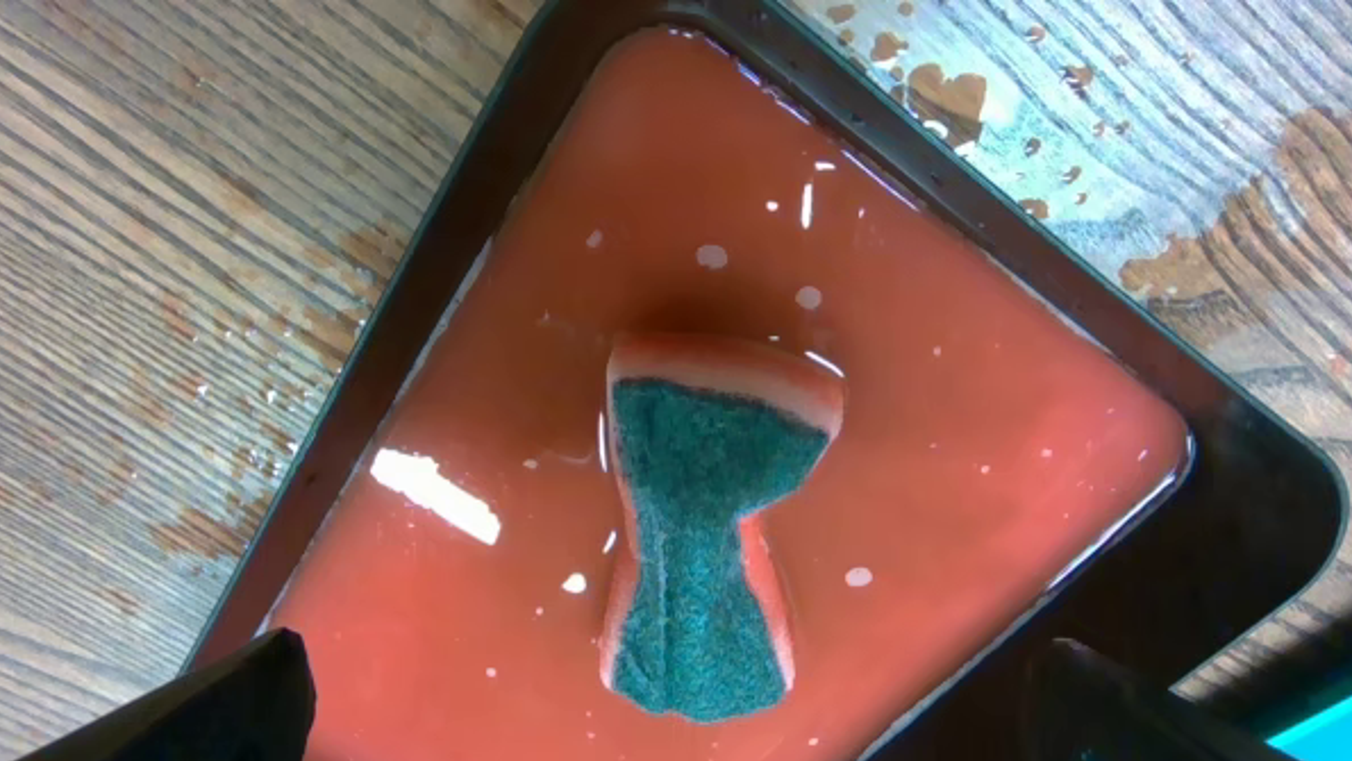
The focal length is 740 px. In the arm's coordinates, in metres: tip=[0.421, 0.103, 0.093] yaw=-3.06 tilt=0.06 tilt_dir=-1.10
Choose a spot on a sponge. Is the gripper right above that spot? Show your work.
Sponge: at (725, 410)
Going straight down, the gripper lands at: (674, 447)
Gap right in the picture: about 0.011 m
Gap up in the picture: about 0.009 m
Picture right, in the arm's axes = (cos(yaw), sin(yaw)) = (cos(-3.06), sin(-3.06)) = (-0.997, -0.082)
Picture up, in the arm's axes = (-sin(yaw), cos(yaw)) = (0.082, -0.997)
Move = gap right * picture right + gap up * picture up = 0.011 * (-0.997, -0.082) + 0.009 * (0.082, -0.997) = (-0.010, -0.010) m
Target = tip + move = (0.421, 0.103) + (-0.010, -0.010) = (0.411, 0.093) m
Length of the move = sqrt((-0.010)^2 + (-0.010)^2) = 0.014 m
Lined up (within 0.02 m)? 0.014 < 0.02, so yes
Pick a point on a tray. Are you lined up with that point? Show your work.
Tray: at (1221, 555)
Going straight down, the gripper lands at: (674, 447)
Gap right in the picture: about 0.126 m
Gap up in the picture: about -0.025 m
Picture right, in the arm's axes = (cos(yaw), sin(yaw)) = (cos(-3.06), sin(-3.06)) = (-0.997, -0.082)
Picture up, in the arm's axes = (-sin(yaw), cos(yaw)) = (0.082, -0.997)
Move = gap right * picture right + gap up * picture up = 0.126 * (-0.997, -0.082) + (-0.025) * (0.082, -0.997) = (-0.128, 0.015) m
Target = tip + move = (0.421, 0.103) + (-0.128, 0.015) = (0.293, 0.118) m
Length of the move = sqrt((-0.128)^2 + 0.015^2) = 0.129 m
Lined up (within 0.02 m)? 0.129 >= 0.02, so no
